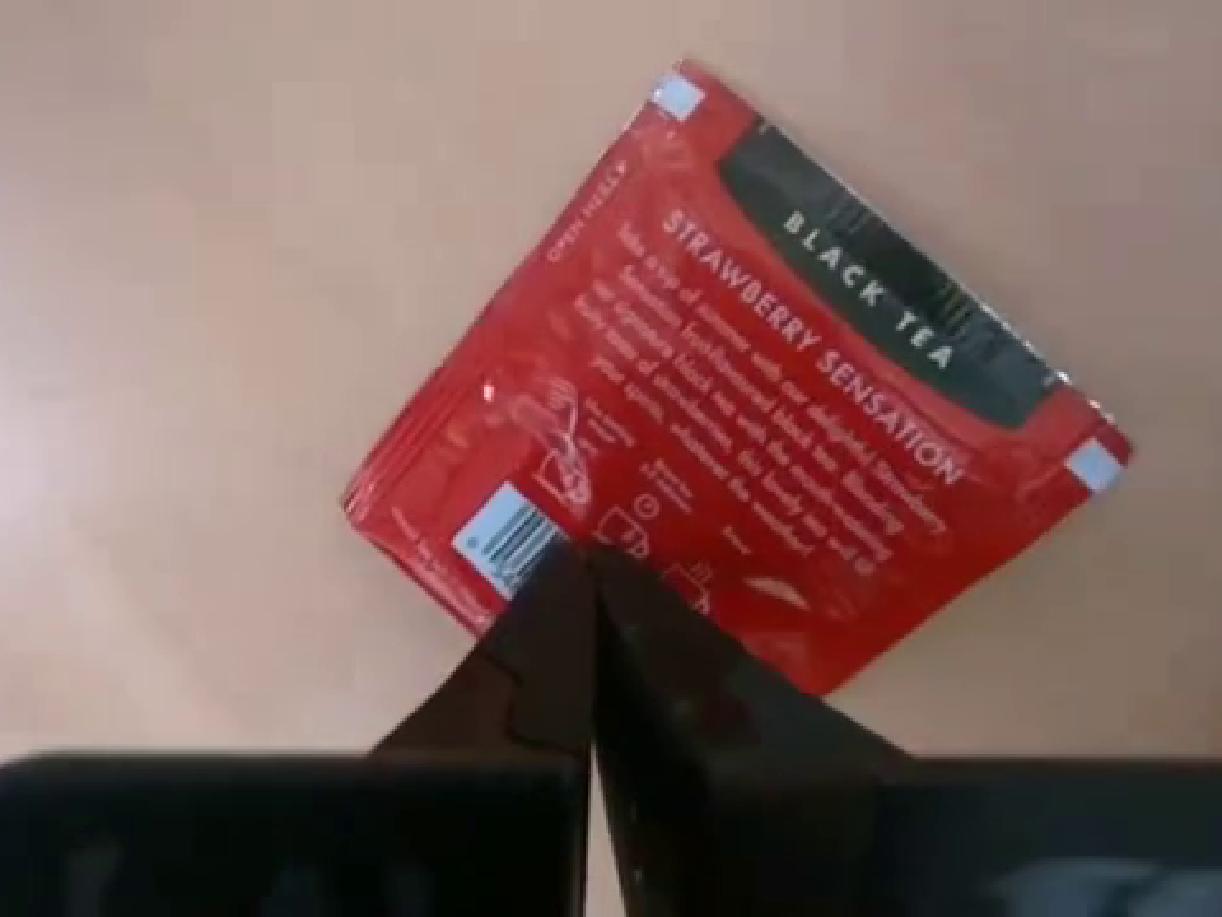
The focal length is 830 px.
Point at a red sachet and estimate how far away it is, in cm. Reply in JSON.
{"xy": [737, 383], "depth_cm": 9.1}
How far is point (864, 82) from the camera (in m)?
0.08
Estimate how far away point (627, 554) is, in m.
0.10
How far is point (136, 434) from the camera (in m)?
0.13
